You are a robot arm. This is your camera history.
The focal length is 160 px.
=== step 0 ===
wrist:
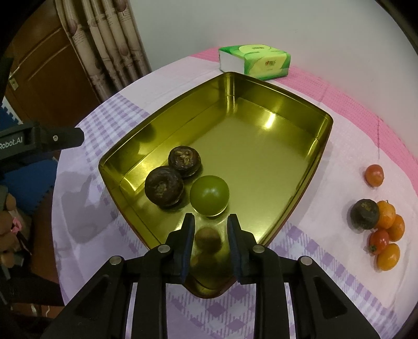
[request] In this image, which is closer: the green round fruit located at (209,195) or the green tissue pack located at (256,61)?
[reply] That would be the green round fruit.
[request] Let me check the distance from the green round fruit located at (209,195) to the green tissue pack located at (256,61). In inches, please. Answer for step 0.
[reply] Just about 10.6 inches.
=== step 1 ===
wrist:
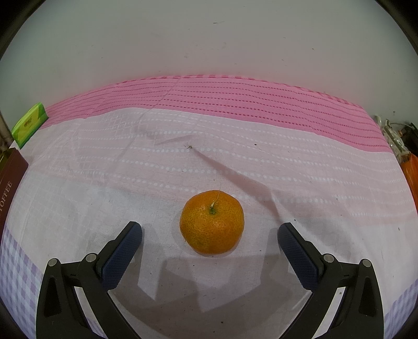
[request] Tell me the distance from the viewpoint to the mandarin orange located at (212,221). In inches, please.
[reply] Estimated at 3.5 inches.
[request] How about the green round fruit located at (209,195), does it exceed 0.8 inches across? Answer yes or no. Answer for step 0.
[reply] Yes.
